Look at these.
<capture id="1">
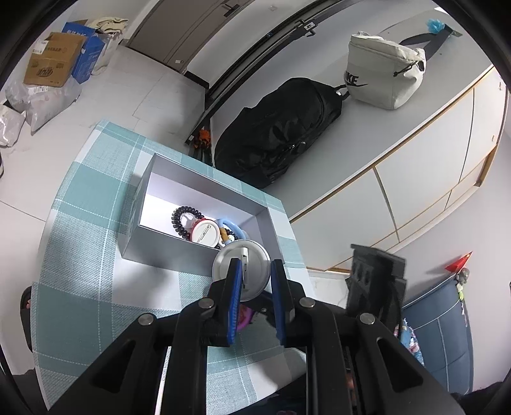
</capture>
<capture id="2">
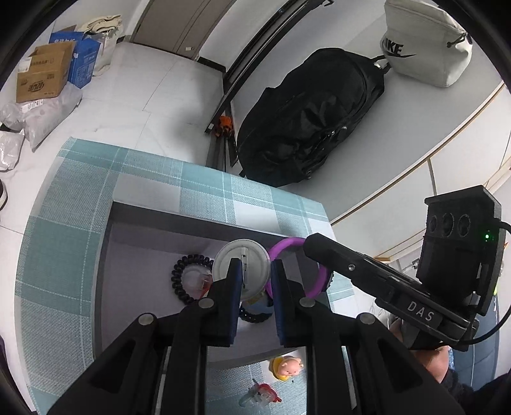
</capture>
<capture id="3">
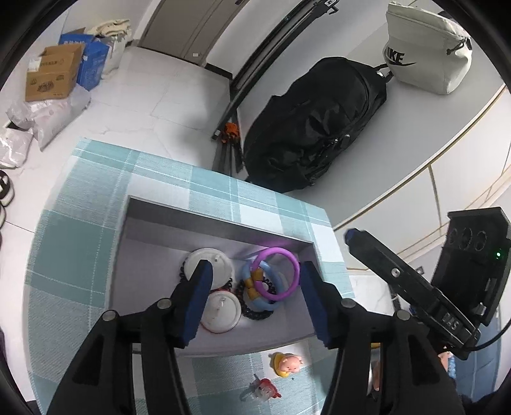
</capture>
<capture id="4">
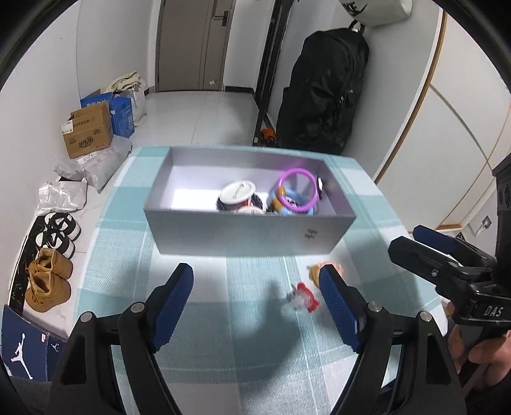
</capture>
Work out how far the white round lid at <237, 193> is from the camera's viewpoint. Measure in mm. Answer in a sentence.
Along the camera's viewing axis, the white round lid at <237, 193> is 216 mm out.
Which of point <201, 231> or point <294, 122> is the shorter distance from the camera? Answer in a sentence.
Point <201, 231> and point <294, 122> differ in depth, and the closer of them is point <201, 231>.
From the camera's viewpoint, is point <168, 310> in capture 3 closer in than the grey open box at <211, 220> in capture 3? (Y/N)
Y
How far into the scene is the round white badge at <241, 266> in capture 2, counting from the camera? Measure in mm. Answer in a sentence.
The distance between the lens and the round white badge at <241, 266> in capture 2 is 111 mm.
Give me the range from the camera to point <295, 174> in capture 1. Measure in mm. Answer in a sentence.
The distance between the lens and point <295, 174> in capture 1 is 607 mm.
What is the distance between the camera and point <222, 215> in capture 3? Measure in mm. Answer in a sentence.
Point <222, 215> in capture 3 is at a depth of 237 mm.
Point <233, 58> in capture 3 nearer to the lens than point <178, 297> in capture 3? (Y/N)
N
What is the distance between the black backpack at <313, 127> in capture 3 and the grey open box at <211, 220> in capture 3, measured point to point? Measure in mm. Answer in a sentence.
The black backpack at <313, 127> in capture 3 and the grey open box at <211, 220> in capture 3 are 358 mm apart.
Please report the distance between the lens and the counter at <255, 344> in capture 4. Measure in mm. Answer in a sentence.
The counter at <255, 344> in capture 4 appears at a camera distance of 135 mm.
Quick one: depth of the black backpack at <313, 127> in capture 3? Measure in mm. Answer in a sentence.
Along the camera's viewing axis, the black backpack at <313, 127> in capture 3 is 393 mm out.
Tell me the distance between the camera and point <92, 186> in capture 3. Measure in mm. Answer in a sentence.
Relative to the camera, point <92, 186> in capture 3 sits at a depth of 148 mm.
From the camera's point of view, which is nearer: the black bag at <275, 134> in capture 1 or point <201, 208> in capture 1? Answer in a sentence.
Out of the black bag at <275, 134> in capture 1 and point <201, 208> in capture 1, closest to the camera is point <201, 208> in capture 1.
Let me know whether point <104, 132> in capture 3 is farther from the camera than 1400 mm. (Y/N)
N
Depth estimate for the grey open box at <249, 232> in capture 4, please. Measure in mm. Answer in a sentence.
The camera is separated from the grey open box at <249, 232> in capture 4 by 160 mm.
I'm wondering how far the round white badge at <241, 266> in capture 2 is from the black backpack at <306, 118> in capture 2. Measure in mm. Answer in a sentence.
The round white badge at <241, 266> in capture 2 lies at a distance from the black backpack at <306, 118> in capture 2 of about 377 mm.
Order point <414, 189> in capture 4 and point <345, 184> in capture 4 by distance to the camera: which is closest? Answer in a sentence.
Checking point <414, 189> in capture 4 against point <345, 184> in capture 4, the one with less depth is point <345, 184> in capture 4.
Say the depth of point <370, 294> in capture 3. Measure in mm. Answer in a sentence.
The distance between the lens and point <370, 294> in capture 3 is 1208 mm.
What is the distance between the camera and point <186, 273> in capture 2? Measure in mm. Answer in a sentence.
The depth of point <186, 273> in capture 2 is 162 mm.
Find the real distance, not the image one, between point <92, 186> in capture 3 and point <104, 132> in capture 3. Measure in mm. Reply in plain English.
Straight-line distance, point <92, 186> in capture 3 to point <104, 132> in capture 3: 779 mm.
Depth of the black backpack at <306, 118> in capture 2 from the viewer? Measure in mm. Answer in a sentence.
The camera's distance to the black backpack at <306, 118> in capture 2 comes out to 375 mm.
